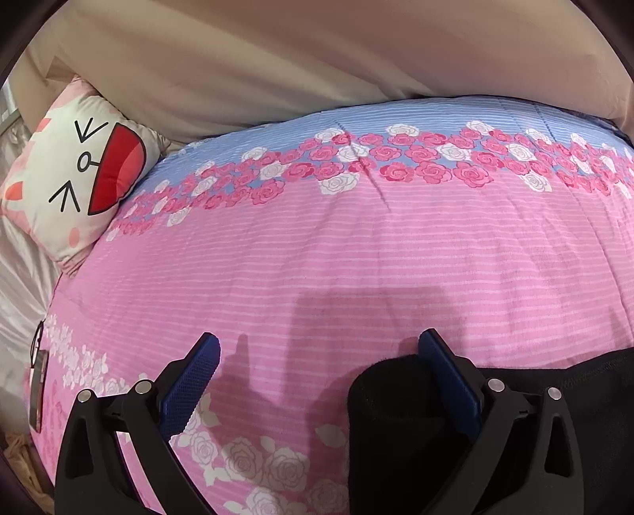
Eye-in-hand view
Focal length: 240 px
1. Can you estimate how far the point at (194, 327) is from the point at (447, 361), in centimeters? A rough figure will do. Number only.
16
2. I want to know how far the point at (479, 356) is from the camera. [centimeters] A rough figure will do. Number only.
10
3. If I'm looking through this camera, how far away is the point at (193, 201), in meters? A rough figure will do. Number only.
0.28
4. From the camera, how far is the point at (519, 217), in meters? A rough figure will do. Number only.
0.14
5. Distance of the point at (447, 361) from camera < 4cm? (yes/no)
no
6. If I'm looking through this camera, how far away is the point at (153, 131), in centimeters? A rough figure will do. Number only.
38
